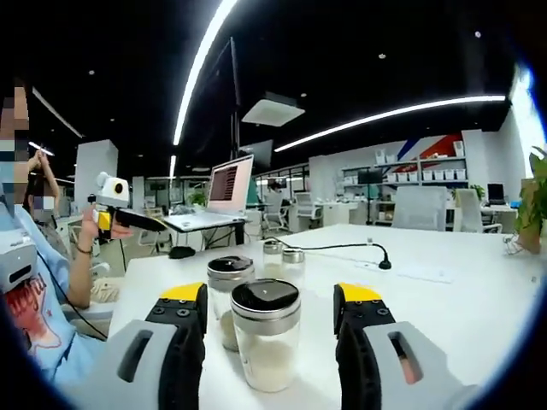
depth at pixel x=220, y=239:
3 ft.
direct distance pixel x=383, y=123–pixel x=220, y=239:
16 ft.
distance from camera to pixel x=277, y=145:
17 ft.
pixel x=349, y=238 or pixel x=382, y=205 in front:
Pixel x=349, y=238.
nearer to lens (pixel x=340, y=166 / pixel x=383, y=123):
Pixel x=383, y=123.
